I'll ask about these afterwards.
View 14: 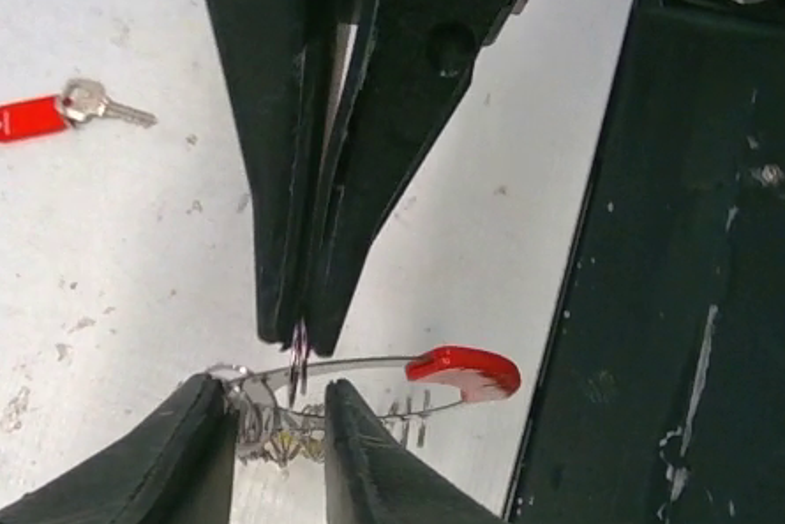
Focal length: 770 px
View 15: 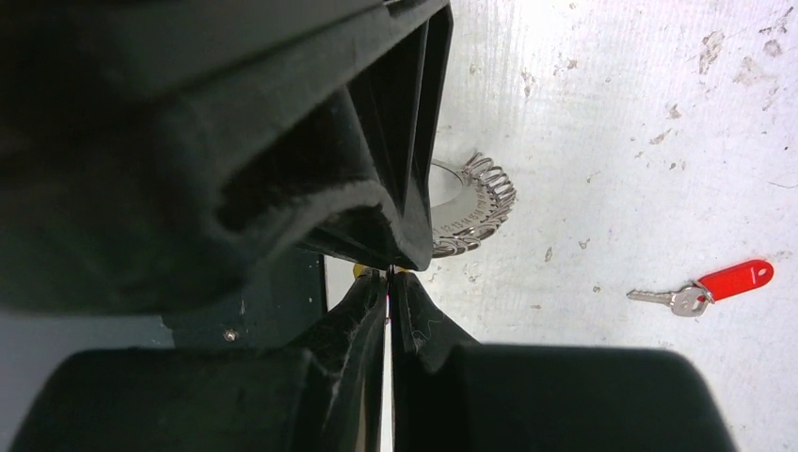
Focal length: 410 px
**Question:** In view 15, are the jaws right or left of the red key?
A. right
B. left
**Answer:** B

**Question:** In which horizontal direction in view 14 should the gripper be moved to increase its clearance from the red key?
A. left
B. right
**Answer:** B

